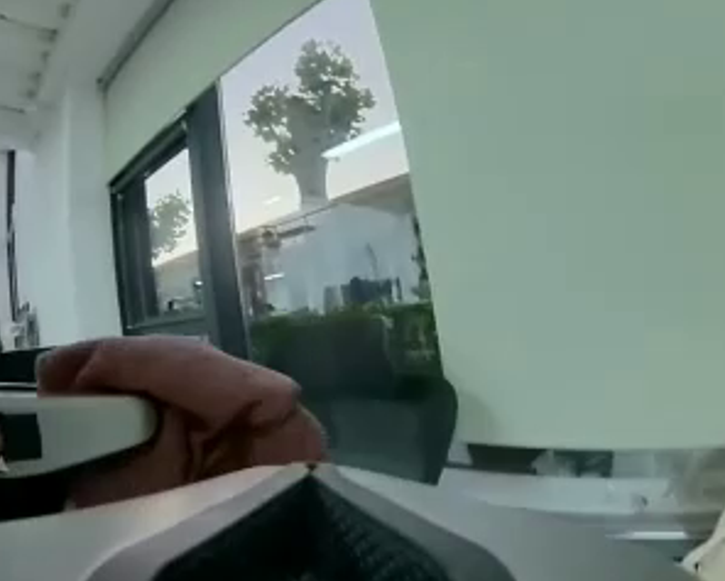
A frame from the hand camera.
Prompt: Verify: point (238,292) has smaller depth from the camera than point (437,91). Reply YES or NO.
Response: NO.

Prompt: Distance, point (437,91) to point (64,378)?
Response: 80 cm.

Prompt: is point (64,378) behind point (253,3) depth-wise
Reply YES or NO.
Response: NO.

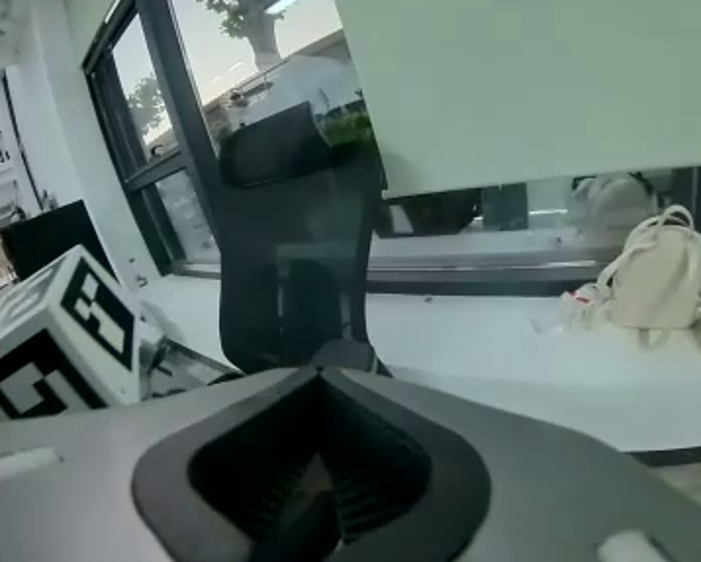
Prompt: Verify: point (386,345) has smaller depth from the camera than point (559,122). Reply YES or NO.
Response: NO.

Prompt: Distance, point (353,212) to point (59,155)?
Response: 216 cm.

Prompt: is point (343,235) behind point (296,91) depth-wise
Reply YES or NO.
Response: NO.

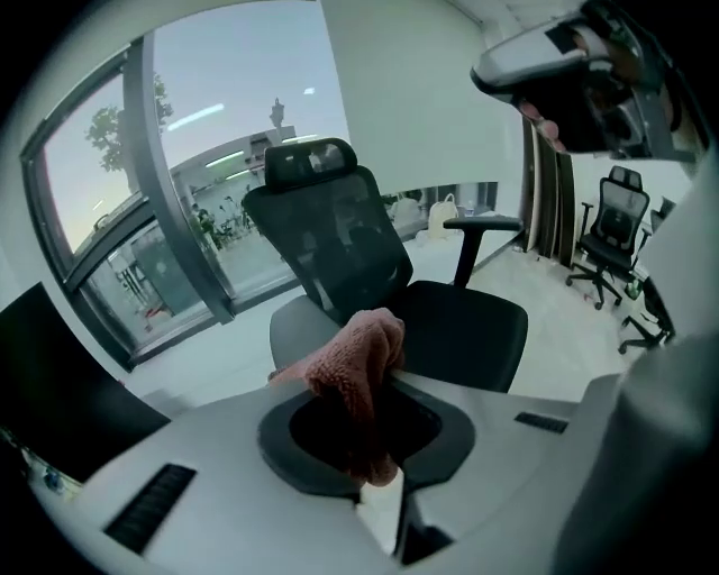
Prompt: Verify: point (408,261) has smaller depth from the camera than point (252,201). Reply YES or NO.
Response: NO.

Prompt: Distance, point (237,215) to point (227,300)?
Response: 45 cm.

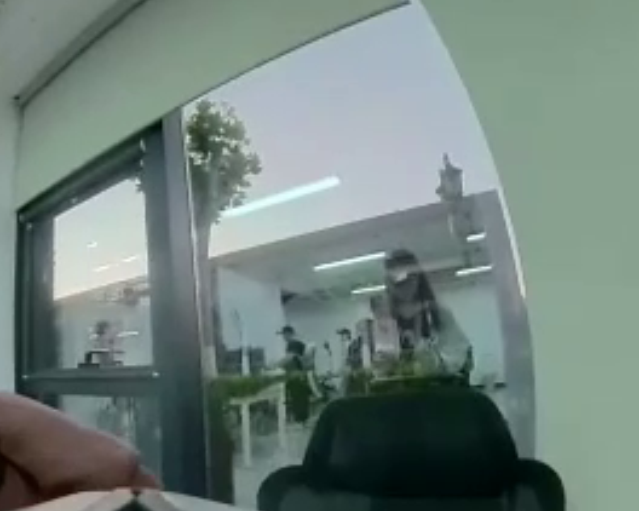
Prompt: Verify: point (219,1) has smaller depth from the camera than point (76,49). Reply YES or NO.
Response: YES.

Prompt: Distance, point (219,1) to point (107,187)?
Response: 79 cm.

